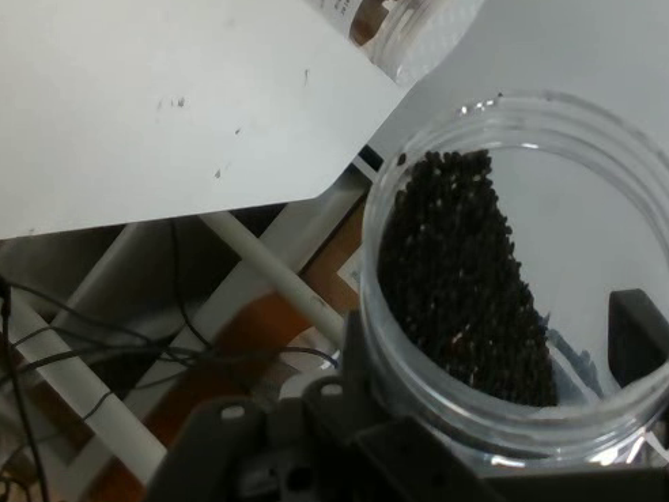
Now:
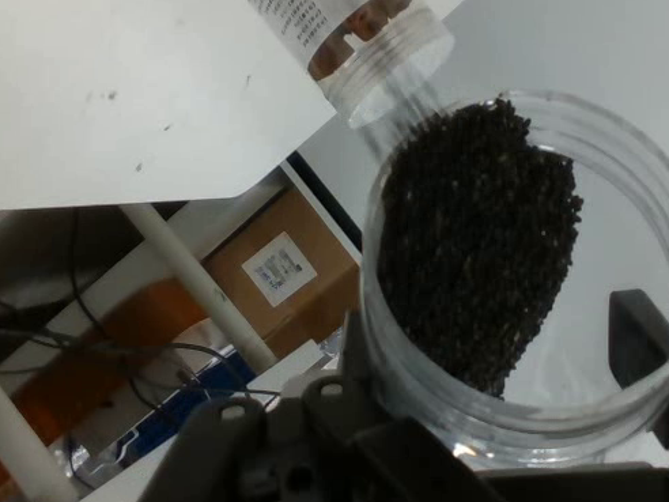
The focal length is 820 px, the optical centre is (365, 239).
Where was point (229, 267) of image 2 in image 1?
[325, 275]
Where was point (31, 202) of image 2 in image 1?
[123, 216]
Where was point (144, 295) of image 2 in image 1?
[248, 312]
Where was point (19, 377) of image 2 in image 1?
[145, 405]
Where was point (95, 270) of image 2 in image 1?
[201, 295]
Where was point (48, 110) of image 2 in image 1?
[123, 123]
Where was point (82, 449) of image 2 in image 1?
hidden
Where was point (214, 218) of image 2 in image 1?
[303, 228]
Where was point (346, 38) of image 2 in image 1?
[383, 4]
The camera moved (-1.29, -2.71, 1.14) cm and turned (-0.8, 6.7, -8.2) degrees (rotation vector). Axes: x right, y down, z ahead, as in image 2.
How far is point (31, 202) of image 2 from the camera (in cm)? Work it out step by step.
Match in image 1: (123, 216)
Lens distortion: small
Without the rotation = (123, 216) rotated by (0.8, -6.7, 8.2) degrees = (22, 161)
Disparity in y = 161 - 202 = -41 px
Pixels from centre = 161 - 239 = -78 px
Depth = (focal length * move down - pixels from centre * move ahead) / disparity = (820 * (-2.71) - (-78) * 1.14) / (-41) = (-2222.2 - (-88.92)) / (-41) = -2133.28 / (-41) = 52.0 cm
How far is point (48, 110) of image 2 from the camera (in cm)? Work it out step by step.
Match in image 1: (123, 123)
Lens distortion: small
Without the rotation = (123, 123) rotated by (0.8, -6.7, 8.2) degrees = (35, 64)
Disparity in y = 64 - 110 = -46 px
Pixels from centre = 64 - 239 = -175 px
Depth = (focal length * move down - pixels from centre * move ahead) / disparity = (820 * (-2.71) - (-175) * 1.14) / (-46) = (-2222.2 - (-199.5)) / (-46) = -2022.7 / (-46) = 44.0 cm
